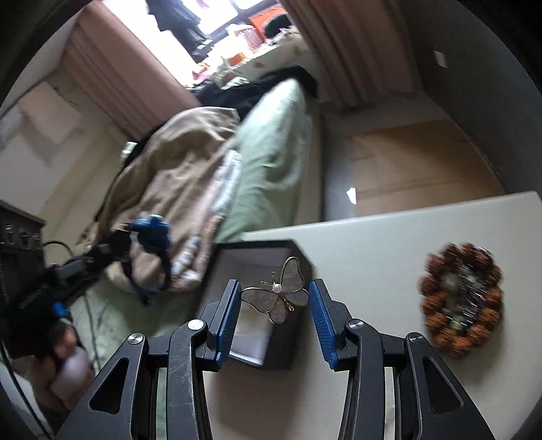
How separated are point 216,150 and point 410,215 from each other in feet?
1.566

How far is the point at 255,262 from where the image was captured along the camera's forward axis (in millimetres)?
253

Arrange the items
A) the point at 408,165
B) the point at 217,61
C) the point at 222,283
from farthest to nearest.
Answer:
1. the point at 217,61
2. the point at 408,165
3. the point at 222,283

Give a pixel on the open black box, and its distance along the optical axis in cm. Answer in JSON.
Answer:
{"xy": [257, 270], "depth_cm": 25.9}

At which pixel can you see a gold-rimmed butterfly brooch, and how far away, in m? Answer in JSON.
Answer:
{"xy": [276, 294], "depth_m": 0.120}

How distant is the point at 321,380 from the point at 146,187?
69.6 centimetres

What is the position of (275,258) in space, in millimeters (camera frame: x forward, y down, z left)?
(225, 28, -2)

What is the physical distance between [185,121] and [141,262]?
1.433 ft

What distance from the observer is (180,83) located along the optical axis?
129.2cm

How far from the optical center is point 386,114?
40.39 inches

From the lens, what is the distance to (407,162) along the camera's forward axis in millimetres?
766

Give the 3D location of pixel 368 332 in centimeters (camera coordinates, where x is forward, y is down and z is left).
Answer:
(7.0, 3.9, -3.8)

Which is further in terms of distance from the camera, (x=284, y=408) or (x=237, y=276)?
(x=237, y=276)

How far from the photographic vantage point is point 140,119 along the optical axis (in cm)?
156.8

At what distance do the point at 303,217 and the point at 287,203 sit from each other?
0.090 meters

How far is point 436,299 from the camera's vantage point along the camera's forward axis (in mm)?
125

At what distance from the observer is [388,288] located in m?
0.171

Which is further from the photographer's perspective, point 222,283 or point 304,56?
point 304,56

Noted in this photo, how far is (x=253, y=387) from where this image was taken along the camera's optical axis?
175mm
